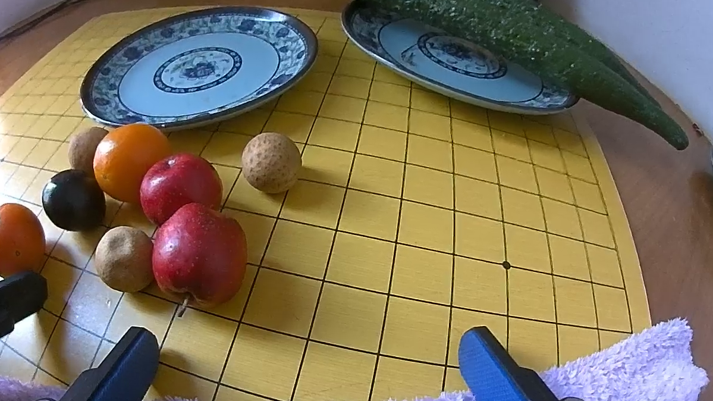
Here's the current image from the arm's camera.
to get centred horizontally in the frame, the red apple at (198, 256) needs to go right.
If the yellow grid board at (433, 216) were picked up and set down at the red apple, it would have traveled across the image to the left.
With respect to the small tan fruit at (272, 162), the yellow grid board at (433, 216) is positioned to the right in the frame.
The small tan fruit at (272, 162) is the target; the vertical direction the red apple needs to travel in the image is up.
